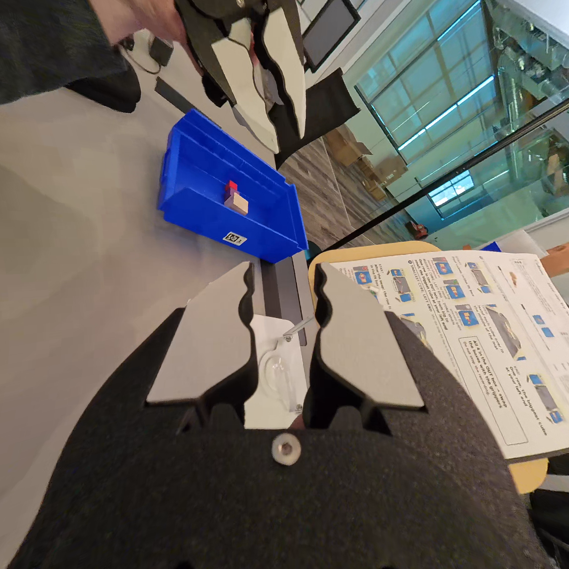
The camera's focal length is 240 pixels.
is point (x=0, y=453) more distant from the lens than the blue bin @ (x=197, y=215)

No

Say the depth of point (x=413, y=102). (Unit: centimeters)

~494.6 centimeters

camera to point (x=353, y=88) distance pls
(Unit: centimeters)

~453.2 centimeters

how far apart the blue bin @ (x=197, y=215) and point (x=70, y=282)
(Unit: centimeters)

~20.2 centimeters

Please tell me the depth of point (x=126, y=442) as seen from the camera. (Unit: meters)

~0.053 meters

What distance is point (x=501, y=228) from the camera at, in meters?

~4.279 meters

